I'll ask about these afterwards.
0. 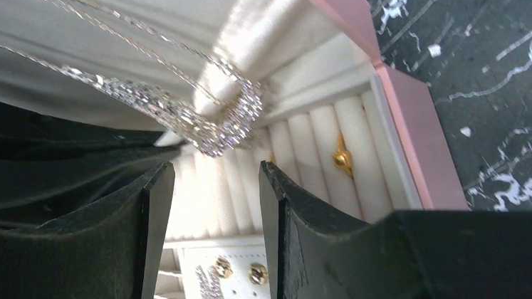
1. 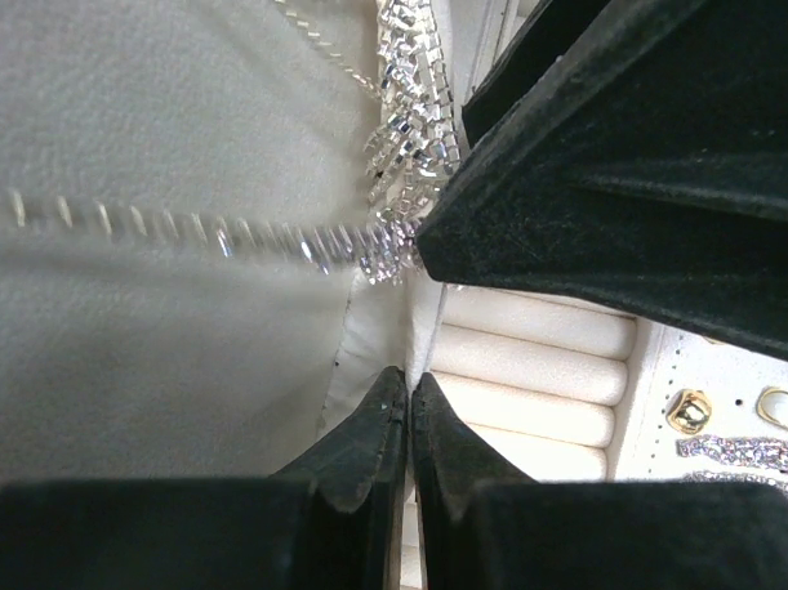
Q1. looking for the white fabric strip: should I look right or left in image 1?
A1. Right

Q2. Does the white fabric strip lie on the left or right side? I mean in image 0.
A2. Right

